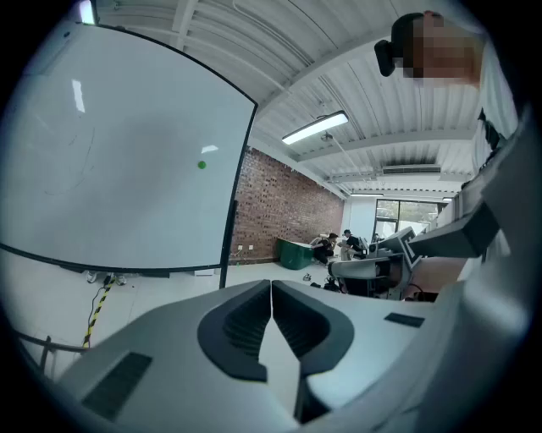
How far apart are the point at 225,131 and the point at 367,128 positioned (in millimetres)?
2472

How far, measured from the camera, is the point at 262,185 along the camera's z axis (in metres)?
2.725

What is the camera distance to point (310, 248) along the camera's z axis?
2894 millimetres

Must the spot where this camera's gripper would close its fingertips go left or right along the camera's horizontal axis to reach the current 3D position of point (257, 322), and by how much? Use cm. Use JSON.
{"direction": "left", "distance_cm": 1.8}

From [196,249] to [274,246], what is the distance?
105.65 inches

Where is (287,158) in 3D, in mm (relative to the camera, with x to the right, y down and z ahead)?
(419, -1428, 3028)

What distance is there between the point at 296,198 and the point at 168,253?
3.168 meters

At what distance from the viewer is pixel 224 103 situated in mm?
467

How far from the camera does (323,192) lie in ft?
12.990

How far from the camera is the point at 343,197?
4447 mm

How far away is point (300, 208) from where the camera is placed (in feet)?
11.255

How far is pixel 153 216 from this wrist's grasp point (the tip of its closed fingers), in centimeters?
48.0

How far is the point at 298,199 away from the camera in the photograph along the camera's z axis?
3.352 m

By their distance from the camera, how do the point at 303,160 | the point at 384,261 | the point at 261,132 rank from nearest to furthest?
the point at 384,261
the point at 261,132
the point at 303,160

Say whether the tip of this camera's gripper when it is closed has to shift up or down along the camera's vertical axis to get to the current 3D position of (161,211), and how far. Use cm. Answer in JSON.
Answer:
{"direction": "up", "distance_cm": 6.9}

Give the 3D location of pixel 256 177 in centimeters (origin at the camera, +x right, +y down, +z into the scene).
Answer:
(-30.7, -80.5, 260.8)

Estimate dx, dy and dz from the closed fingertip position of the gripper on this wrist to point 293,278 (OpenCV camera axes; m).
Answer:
(0.430, 1.177, 2.194)

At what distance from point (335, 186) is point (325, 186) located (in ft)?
1.842

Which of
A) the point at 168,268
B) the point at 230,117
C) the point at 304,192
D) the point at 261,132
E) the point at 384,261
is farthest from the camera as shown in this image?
the point at 304,192

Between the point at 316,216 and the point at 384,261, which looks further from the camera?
the point at 316,216

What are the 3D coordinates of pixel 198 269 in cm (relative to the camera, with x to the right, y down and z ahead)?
(-31.9, 24.0, 49.7)

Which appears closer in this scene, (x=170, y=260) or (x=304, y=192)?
(x=170, y=260)

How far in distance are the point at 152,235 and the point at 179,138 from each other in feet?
1.202

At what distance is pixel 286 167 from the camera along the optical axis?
3.038 m

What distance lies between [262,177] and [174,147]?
7.932 feet

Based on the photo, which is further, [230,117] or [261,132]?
[261,132]

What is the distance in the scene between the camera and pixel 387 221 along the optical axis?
356.8 cm
